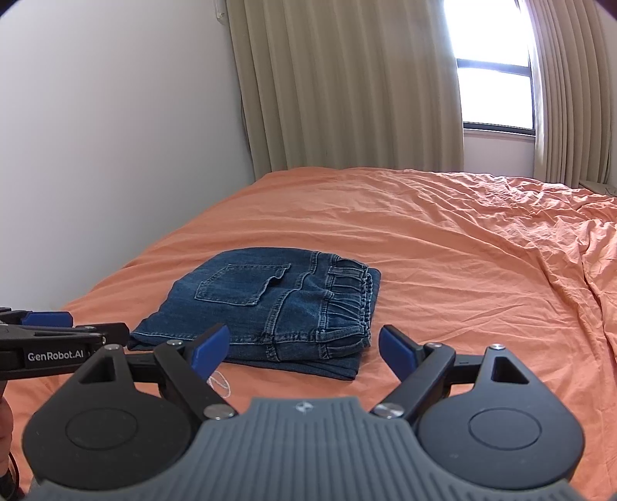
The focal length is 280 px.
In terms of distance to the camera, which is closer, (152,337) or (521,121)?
(152,337)

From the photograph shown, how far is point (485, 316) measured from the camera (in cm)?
33.4

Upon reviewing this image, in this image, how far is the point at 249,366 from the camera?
0.33m

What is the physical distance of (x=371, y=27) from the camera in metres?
1.19

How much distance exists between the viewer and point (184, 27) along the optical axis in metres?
1.09

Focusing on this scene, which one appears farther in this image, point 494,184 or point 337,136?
point 337,136

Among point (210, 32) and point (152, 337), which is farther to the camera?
point (210, 32)

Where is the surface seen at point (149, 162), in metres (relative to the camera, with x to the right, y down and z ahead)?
(-0.696, -0.429, 1.090)

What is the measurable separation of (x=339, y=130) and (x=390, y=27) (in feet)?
2.37

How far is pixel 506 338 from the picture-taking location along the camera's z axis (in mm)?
290

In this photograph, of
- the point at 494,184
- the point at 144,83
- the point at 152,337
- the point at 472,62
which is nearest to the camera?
the point at 152,337

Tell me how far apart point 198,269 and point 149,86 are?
108.8 cm

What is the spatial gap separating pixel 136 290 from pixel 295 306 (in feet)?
1.16

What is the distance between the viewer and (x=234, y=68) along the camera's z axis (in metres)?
1.57

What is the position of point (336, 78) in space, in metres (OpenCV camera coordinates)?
(0.179, -1.056, 1.427)

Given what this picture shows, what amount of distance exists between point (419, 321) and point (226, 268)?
32.6 centimetres

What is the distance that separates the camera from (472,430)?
4.5 cm

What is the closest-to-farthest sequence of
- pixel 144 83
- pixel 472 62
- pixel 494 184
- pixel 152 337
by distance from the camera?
pixel 152 337 < pixel 494 184 < pixel 144 83 < pixel 472 62

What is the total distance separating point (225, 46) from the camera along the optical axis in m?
1.45

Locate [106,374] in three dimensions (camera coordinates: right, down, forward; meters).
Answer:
(-0.064, 0.037, 0.070)

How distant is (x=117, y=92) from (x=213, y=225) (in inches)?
32.27

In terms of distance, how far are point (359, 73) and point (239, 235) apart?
131.8 centimetres

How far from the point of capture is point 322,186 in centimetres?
94.7
